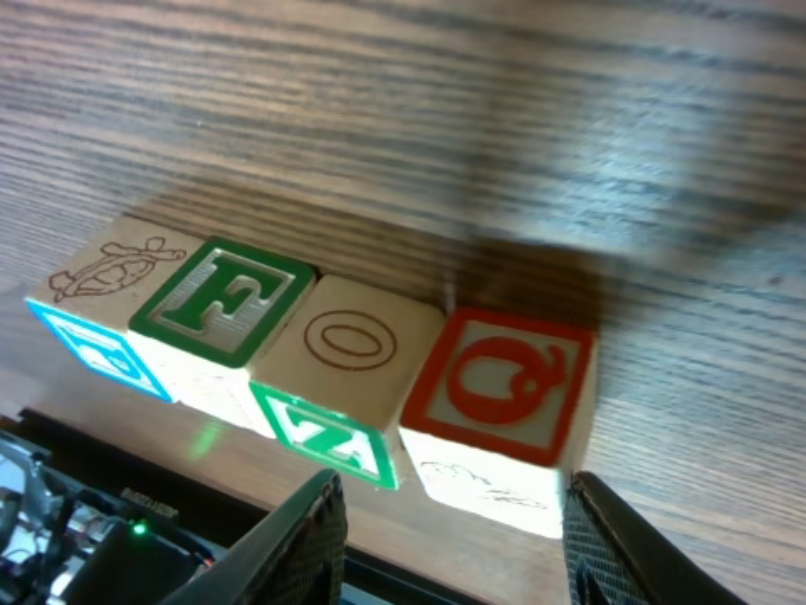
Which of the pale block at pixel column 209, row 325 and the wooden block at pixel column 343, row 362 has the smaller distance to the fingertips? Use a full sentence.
Of the pale block at pixel column 209, row 325 and the wooden block at pixel column 343, row 362, the one with less distance to the fingertips is the wooden block.
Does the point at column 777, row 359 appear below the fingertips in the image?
No.
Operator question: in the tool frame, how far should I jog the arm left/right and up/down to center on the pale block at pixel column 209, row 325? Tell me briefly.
Go 5.0 cm to the left and 2.0 cm up.
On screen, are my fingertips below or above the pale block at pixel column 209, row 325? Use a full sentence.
The fingertips appear below the pale block at pixel column 209, row 325 in the photo.
